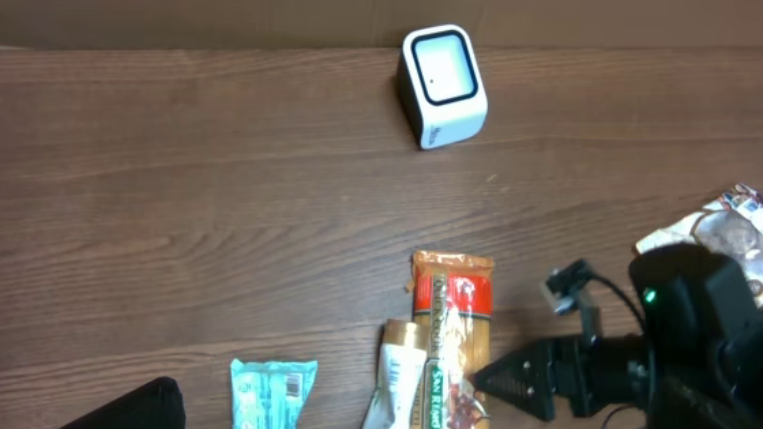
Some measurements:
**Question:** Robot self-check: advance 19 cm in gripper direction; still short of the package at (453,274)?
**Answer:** yep

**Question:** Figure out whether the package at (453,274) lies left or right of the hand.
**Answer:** right

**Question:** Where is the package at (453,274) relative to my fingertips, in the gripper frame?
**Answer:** 5.1 cm to the right, 18.0 cm down, 37.2 cm forward

